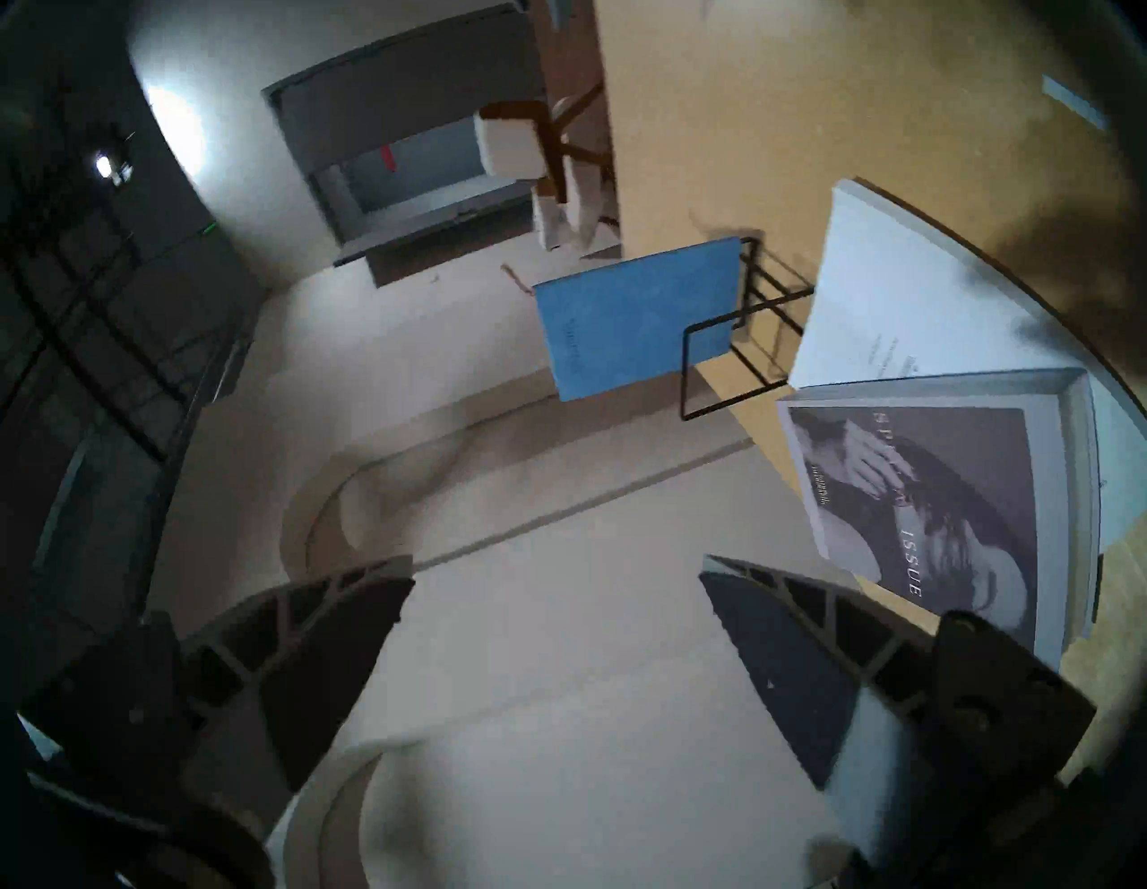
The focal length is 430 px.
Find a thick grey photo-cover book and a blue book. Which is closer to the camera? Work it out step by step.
Thick grey photo-cover book: at (969, 497), depth ≈ 22.3 cm
Blue book: at (634, 317), depth ≈ 45.3 cm
Comparison: 22.3 < 45.3
Closer to the camera: thick grey photo-cover book
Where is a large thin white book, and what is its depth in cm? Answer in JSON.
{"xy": [899, 292], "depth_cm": 27.3}
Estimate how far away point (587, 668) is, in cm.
120.5
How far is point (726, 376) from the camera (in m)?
0.62
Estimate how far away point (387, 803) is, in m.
1.20
